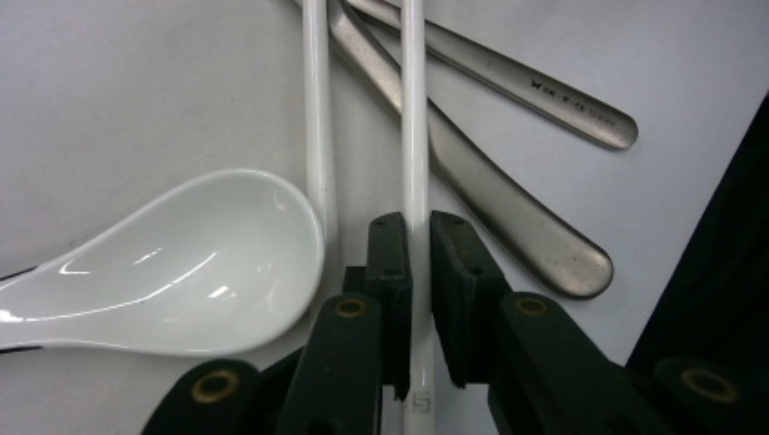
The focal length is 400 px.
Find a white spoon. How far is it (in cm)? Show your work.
Position in the image: (191, 285)
Opposite edges: (51, 262), (321, 262)
Apparent size = 321 - 51 = 270 px
Real size ≈ 5.8 cm
Depth = focal length × real size / apparent size = 400 × 5.8 / 270 = 8.6 cm
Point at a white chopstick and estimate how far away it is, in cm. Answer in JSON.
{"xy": [419, 401], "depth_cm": 8.6}
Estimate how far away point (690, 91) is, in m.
0.132
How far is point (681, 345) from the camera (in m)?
0.121
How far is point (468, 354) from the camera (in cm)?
7.1
